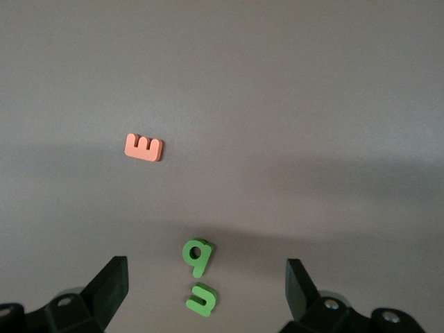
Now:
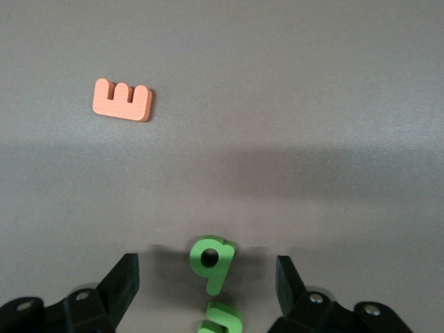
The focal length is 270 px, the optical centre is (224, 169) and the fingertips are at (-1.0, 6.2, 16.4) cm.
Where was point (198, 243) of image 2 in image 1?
[187, 243]
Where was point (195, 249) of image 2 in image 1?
[185, 246]
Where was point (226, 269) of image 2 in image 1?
[206, 260]
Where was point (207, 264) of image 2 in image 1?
[194, 256]
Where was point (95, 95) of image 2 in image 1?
[126, 144]
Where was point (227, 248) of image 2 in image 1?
[207, 247]
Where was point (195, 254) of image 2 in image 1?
[185, 250]
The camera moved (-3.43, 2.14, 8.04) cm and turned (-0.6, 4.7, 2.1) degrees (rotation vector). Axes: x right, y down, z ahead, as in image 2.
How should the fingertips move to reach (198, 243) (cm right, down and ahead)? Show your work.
In image 1: (187, 243)
Lens distortion: small
Corrected for the turn = (187, 243) rotated by (0.6, -4.7, -2.1) degrees = (167, 243)
Shift in x = 167 - 198 = -31 px
Pixels from centre = 167 - 224 = -57 px
Depth = (focal length * move right - pixels from centre * move ahead) / shift = (270 * (-3.43) - (-57) * 8.04) / (-31) = (-926.1 - (-458.28)) / (-31) = -467.82 / (-31) = 15.1 cm
Right of the camera = (x - centre x) * depth / focal length = (198 - 224) * 15.1 / 270 = -1.5 cm
Down from the camera = (y - centre y) * depth / focal length = (243 - 169) * 15.1 / 270 = 4.1 cm
From the fingertips = (right, down, depth) - fingertips = (-1.5, 4.1, 15.1) - (-1.0, 6.2, 16.4) = (-0.5, -2.1, -1.3) cm
Between the fingers? no
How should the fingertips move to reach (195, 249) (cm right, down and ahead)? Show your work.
In image 1: (185, 246)
Lens distortion: small
Corrected for the turn = (185, 246) rotated by (0.6, -4.7, -2.1) degrees = (165, 246)
Shift in x = 165 - 195 = -30 px
Pixels from centre = 165 - 224 = -59 px
Depth = (focal length * move right - pixels from centre * move ahead) / shift = (270 * (-3.43) - (-59) * 8.04) / (-30) = (-926.1 - (-474.36)) / (-30) = -451.74 / (-30) = 15.1 cm
Right of the camera = (x - centre x) * depth / focal length = (195 - 224) * 15.1 / 270 = -1.6 cm
Down from the camera = (y - centre y) * depth / focal length = (249 - 169) * 15.1 / 270 = 4.5 cm
From the fingertips = (right, down, depth) - fingertips = (-1.6, 4.5, 15.1) - (-1.0, 6.2, 16.4) = (-0.6, -1.7, -1.3) cm
Between the fingers? no
